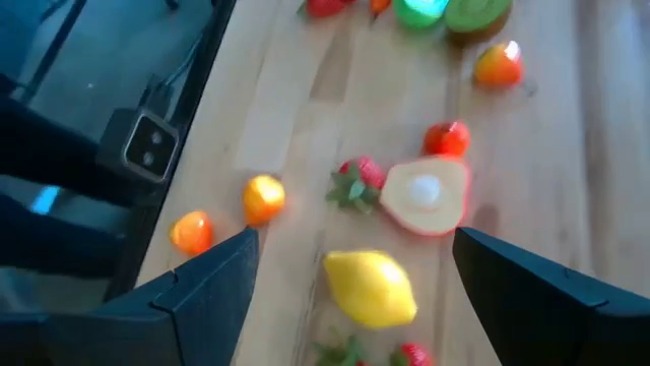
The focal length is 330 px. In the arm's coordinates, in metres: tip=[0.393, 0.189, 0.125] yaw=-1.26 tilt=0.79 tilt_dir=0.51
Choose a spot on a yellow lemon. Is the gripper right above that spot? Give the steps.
Yellow lemon: at (371, 288)
Where the gripper would land: (380, 276)
Offset right in the picture ≈ -0.005 m
Offset up in the picture ≈ -0.007 m
Picture right, in the arm's axes = (cos(yaw), sin(yaw)) = (cos(-1.26), sin(-1.26)) = (0.306, -0.952)
Picture up, in the arm's axes = (-sin(yaw), cos(yaw)) = (0.952, 0.306)
Move = offset right · picture right + offset up · picture up = -0.005 · (0.306, -0.952) + (-0.007) · (0.952, 0.306) = (-0.008, 0.003) m
Target = tip + move = (0.393, 0.189) + (-0.008, 0.003) = (0.385, 0.192) m
Distance to move = √((-0.008)² + 0.003²) = 0.009 m
Lined up (within 0.02 m)? 0.009 < 0.02, so yes
